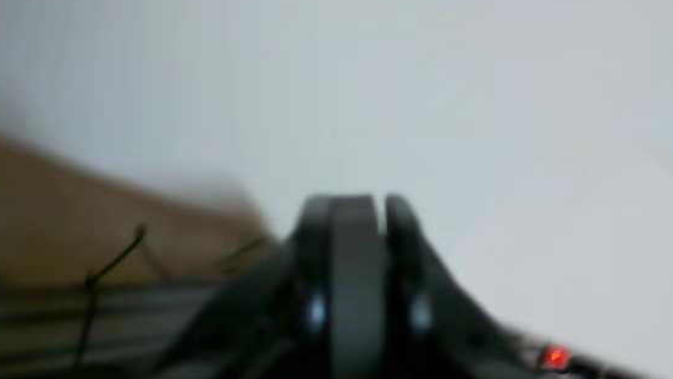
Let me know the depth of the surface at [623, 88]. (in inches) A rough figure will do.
6 in

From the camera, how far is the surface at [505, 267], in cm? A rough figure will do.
16 cm

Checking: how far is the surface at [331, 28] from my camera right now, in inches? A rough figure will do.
7 in

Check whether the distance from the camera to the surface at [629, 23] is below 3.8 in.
no

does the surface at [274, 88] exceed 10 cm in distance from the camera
yes

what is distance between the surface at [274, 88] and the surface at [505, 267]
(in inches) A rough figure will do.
3 in

